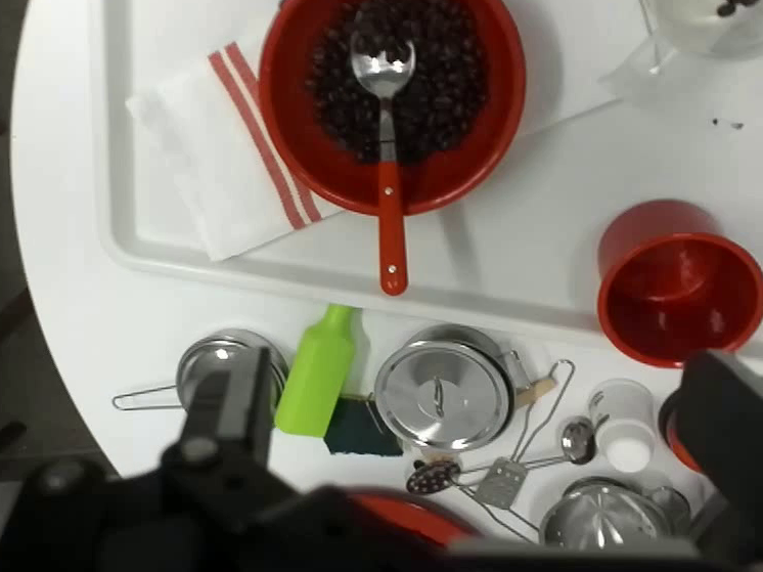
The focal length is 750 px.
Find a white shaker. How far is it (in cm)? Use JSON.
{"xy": [624, 423], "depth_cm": 53.1}
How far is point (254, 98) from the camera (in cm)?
54.4
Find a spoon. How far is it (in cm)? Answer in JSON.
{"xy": [388, 173], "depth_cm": 49.1}
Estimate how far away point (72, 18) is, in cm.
56.6
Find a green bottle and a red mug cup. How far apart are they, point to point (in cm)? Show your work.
Green bottle: pixel (318, 371), depth ≈ 59.7 cm
Red mug cup: pixel (681, 296), depth ≈ 51.8 cm
Difference in the image plane ≈ 25.9 cm
Depth difference = 59.7 - 51.8 = 7.9 cm
Total distance = sqrt(difference in the image plane^2 + depth difference^2) = sqrt(25.9^2 + 7.9^2) = 27.1 cm
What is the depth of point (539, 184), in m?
0.53
